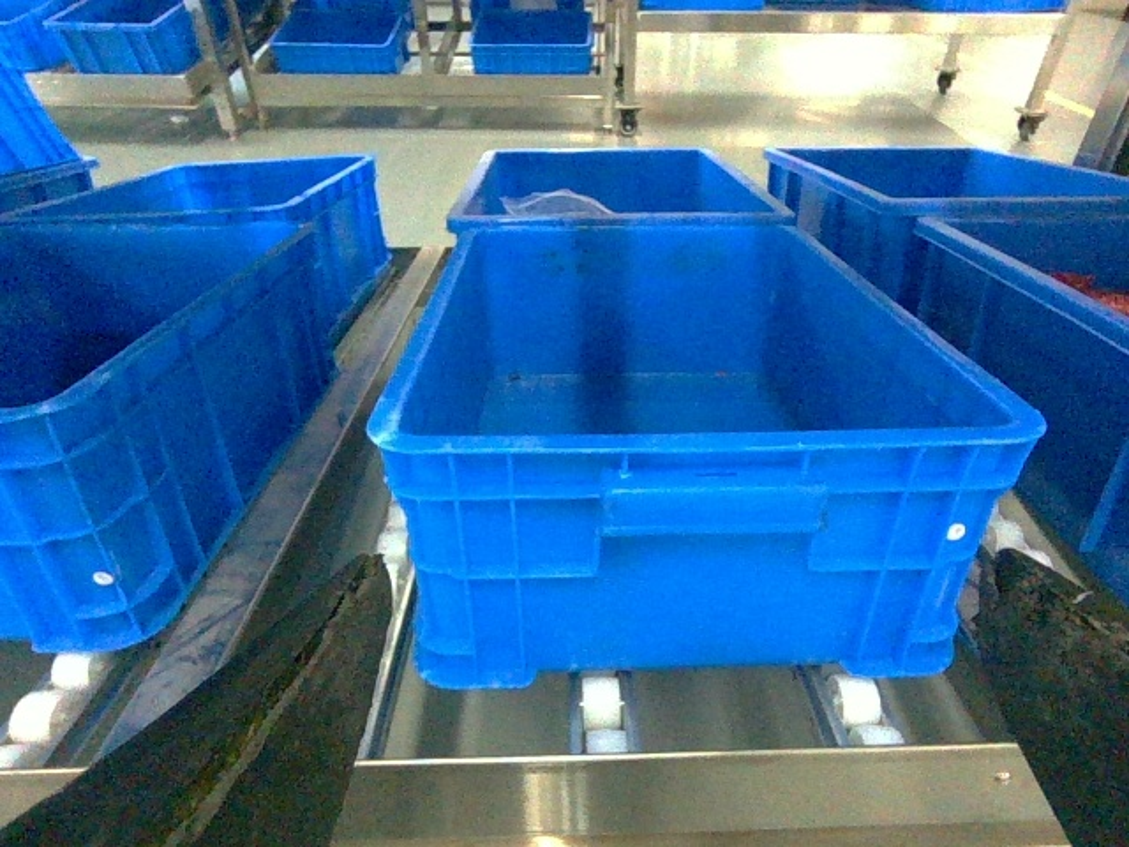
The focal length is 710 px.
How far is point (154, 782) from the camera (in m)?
0.065
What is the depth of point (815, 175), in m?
0.908
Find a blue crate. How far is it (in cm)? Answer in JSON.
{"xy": [574, 374], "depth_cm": 76.4}
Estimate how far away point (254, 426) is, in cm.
57.6
